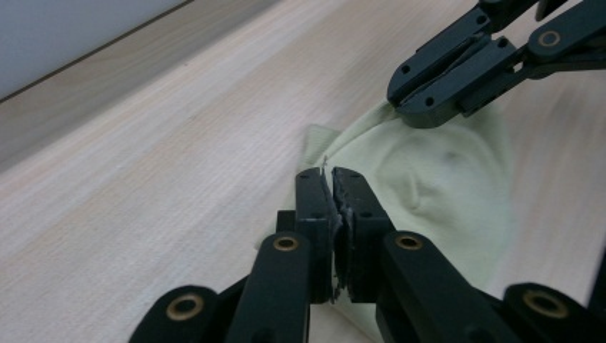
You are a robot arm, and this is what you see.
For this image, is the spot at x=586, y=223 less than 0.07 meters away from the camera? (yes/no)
no
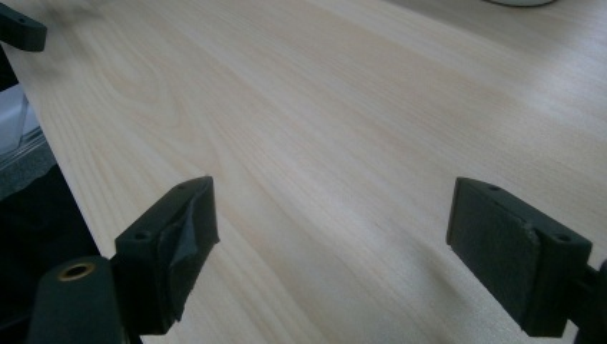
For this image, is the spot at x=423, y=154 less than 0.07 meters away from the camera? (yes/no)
no
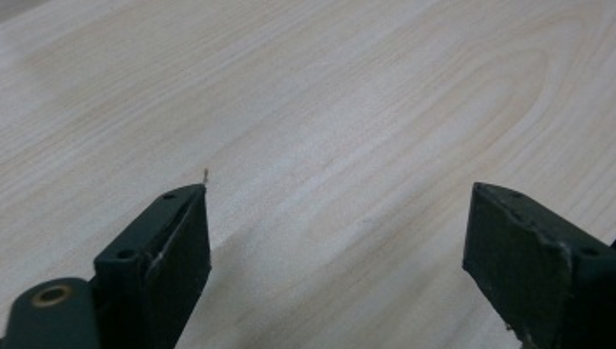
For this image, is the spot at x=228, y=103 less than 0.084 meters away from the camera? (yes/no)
no
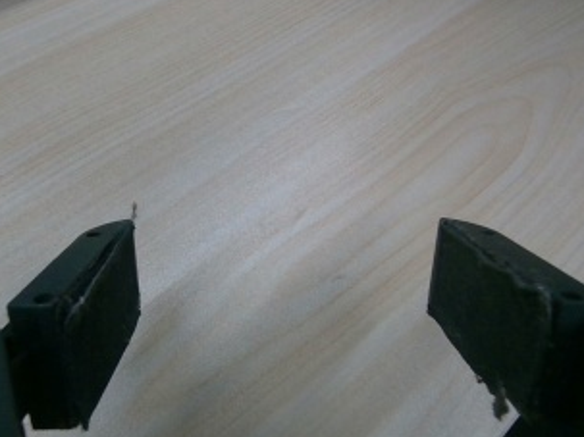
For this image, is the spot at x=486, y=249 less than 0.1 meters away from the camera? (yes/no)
yes
